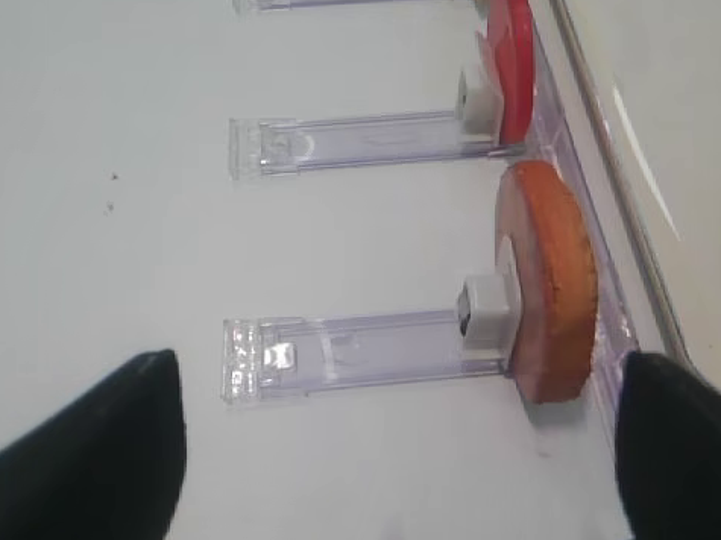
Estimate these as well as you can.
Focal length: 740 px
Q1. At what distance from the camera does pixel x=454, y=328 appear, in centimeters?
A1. Approximately 34.7 cm

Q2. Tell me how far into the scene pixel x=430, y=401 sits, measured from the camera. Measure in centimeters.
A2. Approximately 32.9 cm

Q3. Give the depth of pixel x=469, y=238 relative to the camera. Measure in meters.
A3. Approximately 0.373 m

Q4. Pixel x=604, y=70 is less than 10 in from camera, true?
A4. No

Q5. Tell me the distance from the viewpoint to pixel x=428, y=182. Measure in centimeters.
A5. Approximately 39.2 cm

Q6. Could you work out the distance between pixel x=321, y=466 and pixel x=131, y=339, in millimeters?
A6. Approximately 107 mm

